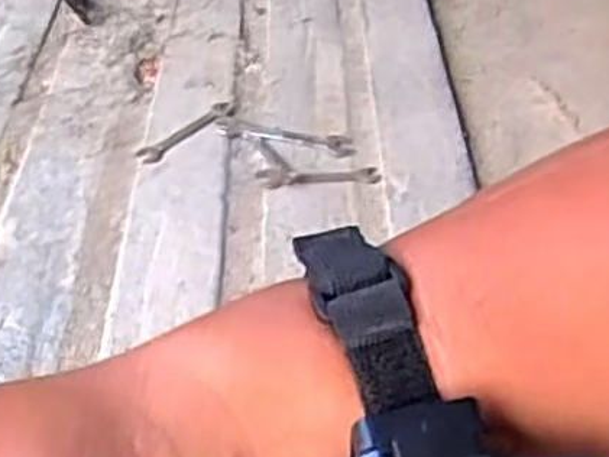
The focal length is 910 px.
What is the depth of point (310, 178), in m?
1.111
